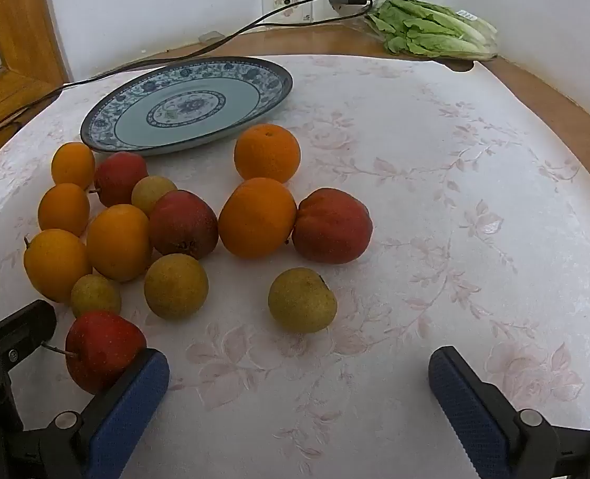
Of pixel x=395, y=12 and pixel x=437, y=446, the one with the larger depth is pixel x=395, y=12.
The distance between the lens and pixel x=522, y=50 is 41.3 cm.
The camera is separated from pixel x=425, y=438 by 9.2 cm.
